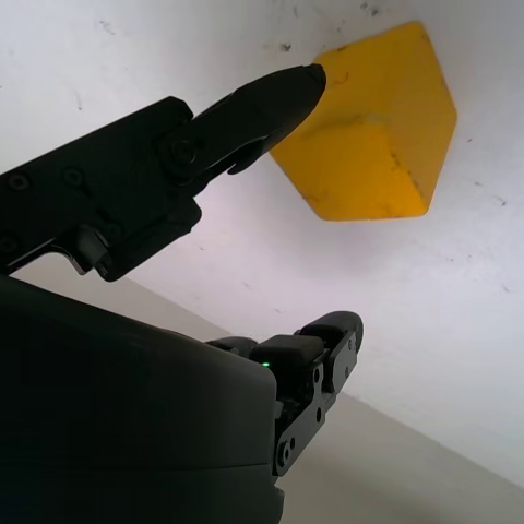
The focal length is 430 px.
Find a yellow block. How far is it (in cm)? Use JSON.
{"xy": [365, 158], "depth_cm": 14.0}
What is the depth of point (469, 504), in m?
0.728
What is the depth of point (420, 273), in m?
0.283
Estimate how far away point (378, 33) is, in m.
0.158
